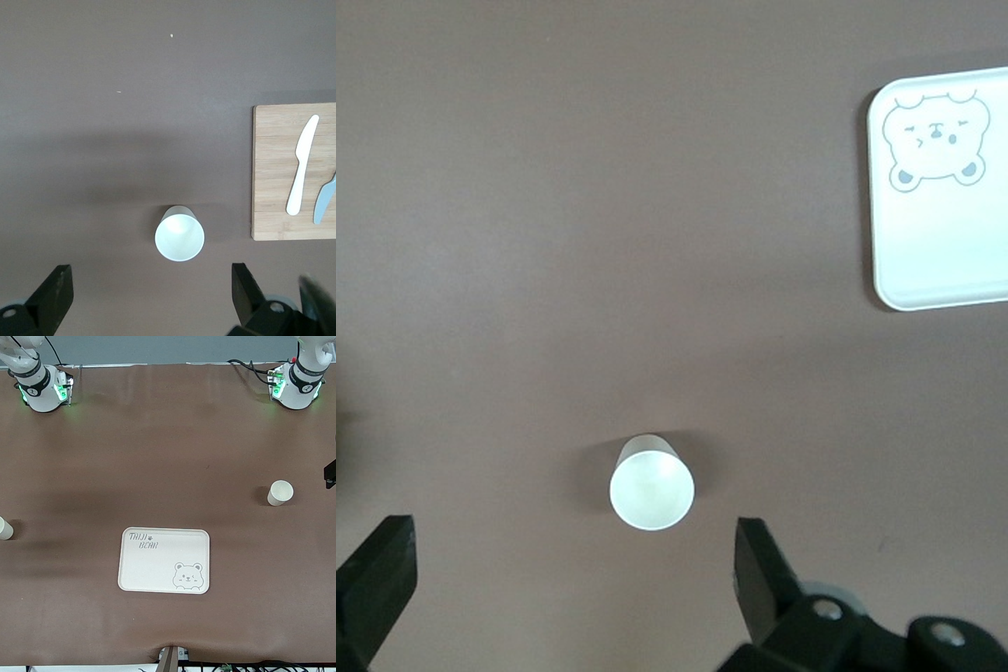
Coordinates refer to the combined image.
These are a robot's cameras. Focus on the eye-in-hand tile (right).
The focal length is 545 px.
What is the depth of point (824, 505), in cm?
58.0
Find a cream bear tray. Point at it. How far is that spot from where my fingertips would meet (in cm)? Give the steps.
Where the fingertips would meet: at (575, 547), depth: about 16.4 cm
Cream bear tray: at (983, 210), depth: about 53.3 cm
Forward = object depth - fingertip depth = 53.3 - 16.4 = 36.9 cm
Right of the fingertips: about 38.1 cm
Down from the fingertips: about -19.3 cm
Straight-line distance = sqrt(forward^2 + right^2 + down^2) = sqrt(36.9^2 + 38.1^2 + (-19.3)^2) = 56.4 cm
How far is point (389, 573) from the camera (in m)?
0.133
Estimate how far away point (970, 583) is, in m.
0.589
